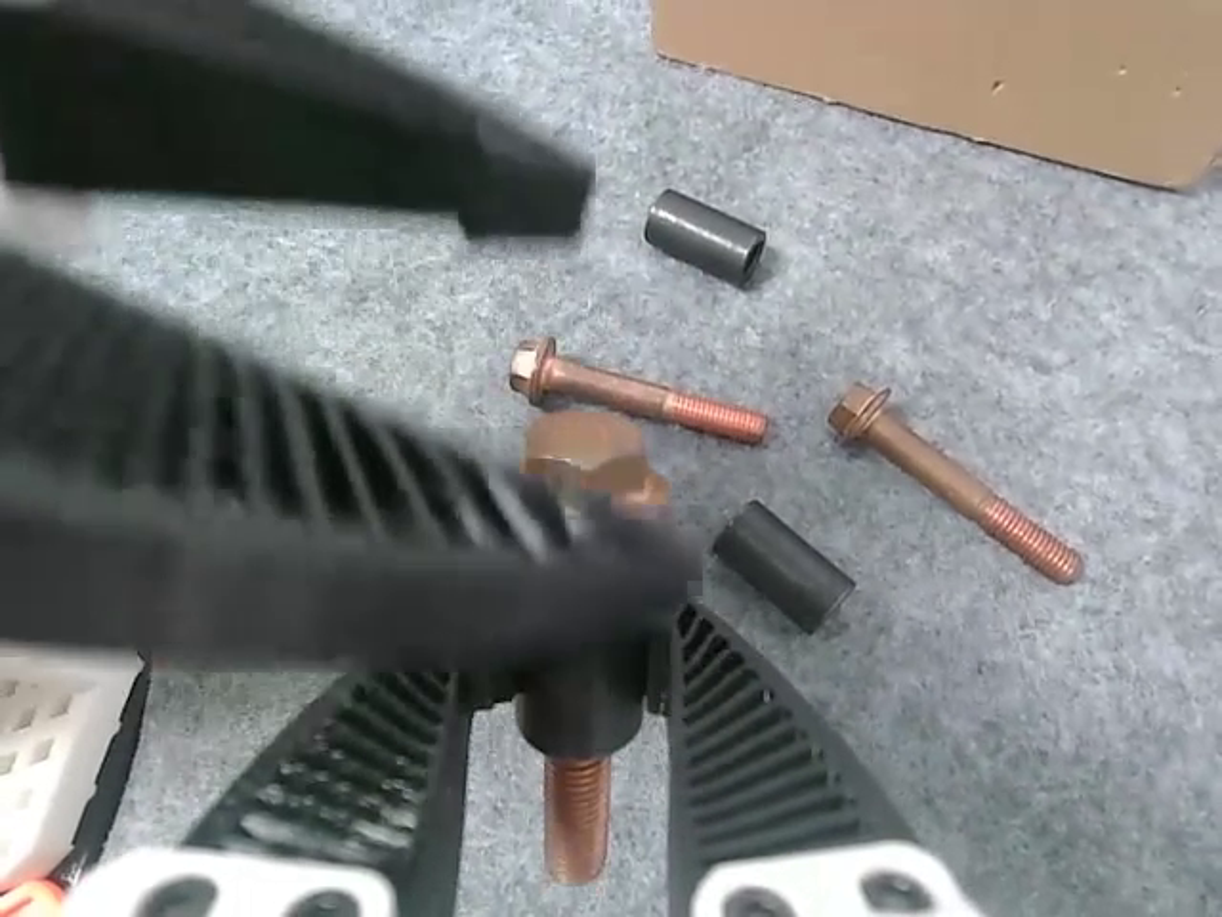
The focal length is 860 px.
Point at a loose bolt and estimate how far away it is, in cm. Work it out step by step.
Pixel: (640, 398)
Edge pixels: (510, 365), (763, 413)
Span in pixels = sqrt((763 - 510)**2 + (413 - 365)**2) = 258 px
True span ~ 7.4 cm
Depth = focal length * true span / span in pixels = 860 * 7.4 / 258 = 24.7 cm
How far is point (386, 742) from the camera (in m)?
0.09
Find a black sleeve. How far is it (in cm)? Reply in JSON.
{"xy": [585, 711], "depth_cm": 11.7}
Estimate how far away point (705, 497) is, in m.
0.24
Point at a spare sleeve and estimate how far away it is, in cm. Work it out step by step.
Pixel: (783, 564)
Edge pixels: (728, 522), (832, 608)
Span in pixels = sqrt((832 - 728)**2 + (608 - 522)**2) = 135 px
True span ~ 3.4 cm
Depth = focal length * true span / span in pixels = 860 * 3.4 / 135 = 21.7 cm
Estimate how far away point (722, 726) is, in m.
0.10
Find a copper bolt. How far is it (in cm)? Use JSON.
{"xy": [592, 465], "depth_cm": 9.3}
